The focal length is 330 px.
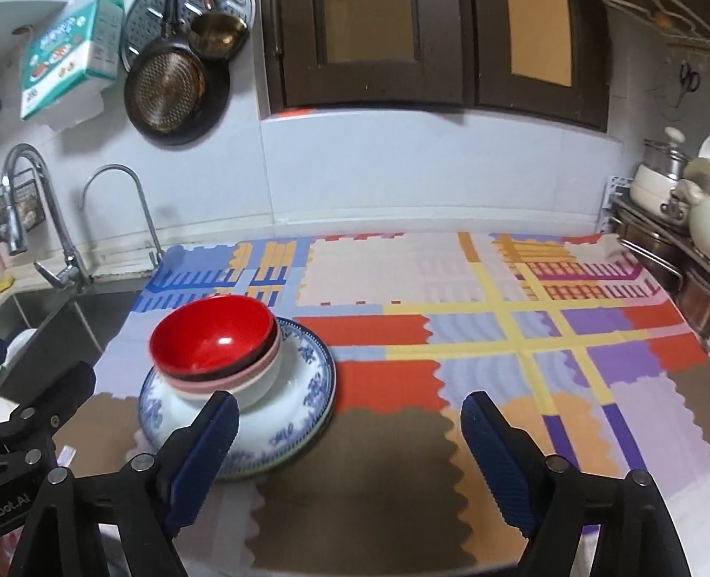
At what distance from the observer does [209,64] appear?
42.4 centimetres

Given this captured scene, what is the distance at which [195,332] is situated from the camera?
316 millimetres

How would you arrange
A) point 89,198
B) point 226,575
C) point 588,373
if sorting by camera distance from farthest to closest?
point 89,198
point 588,373
point 226,575

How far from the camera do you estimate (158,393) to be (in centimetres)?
30.3

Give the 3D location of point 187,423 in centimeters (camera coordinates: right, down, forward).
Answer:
(-16.5, 13.2, 27.9)

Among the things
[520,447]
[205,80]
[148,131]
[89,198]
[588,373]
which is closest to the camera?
[520,447]

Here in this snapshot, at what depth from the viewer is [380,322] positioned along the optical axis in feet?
1.403

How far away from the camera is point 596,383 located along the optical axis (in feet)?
1.009

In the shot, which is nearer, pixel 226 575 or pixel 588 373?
pixel 226 575

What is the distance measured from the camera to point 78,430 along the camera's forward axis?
0.890ft

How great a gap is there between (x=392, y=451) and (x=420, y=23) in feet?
1.960

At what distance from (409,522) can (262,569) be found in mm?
122

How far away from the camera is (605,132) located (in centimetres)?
55.3

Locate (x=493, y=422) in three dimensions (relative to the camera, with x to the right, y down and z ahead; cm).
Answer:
(4.3, 4.1, 9.2)

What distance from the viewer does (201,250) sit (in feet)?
2.026

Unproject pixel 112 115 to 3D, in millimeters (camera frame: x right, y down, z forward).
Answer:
(-490, -360, 476)

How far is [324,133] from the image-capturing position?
0.539 metres

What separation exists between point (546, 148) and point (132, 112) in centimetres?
79.0

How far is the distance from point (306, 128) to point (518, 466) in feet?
1.903

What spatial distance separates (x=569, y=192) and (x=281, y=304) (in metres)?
0.617

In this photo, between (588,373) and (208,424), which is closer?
(208,424)

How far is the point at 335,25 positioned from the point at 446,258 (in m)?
0.486

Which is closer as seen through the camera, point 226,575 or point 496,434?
point 496,434
